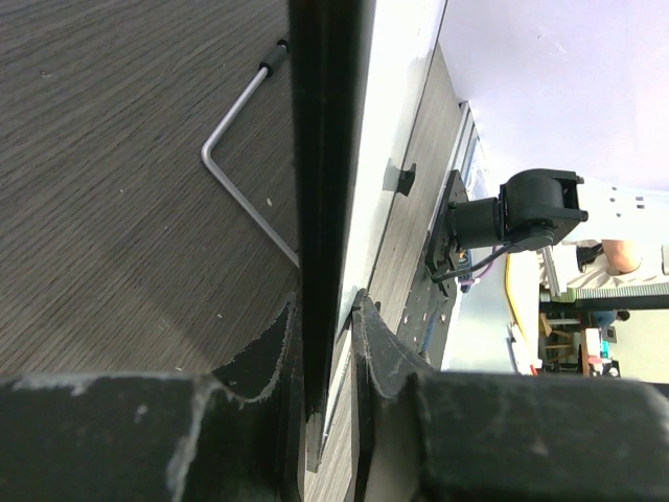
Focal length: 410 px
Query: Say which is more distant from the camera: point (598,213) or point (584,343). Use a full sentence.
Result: Out of point (598,213) and point (584,343), the one further from the camera is point (584,343).
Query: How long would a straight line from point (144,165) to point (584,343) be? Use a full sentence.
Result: The 3D distance between point (144,165) and point (584,343) comes to 316.4 centimetres.
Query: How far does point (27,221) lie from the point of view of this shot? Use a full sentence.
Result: The picture puts point (27,221) at a depth of 14.9 centimetres.
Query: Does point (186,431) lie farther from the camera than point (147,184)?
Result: no
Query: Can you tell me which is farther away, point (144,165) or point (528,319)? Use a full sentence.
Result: Looking at point (144,165) and point (528,319), the one further back is point (528,319).
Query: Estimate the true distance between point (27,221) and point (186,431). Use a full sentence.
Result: A string stretched from point (27,221) to point (186,431) would measure 15.8 centimetres.
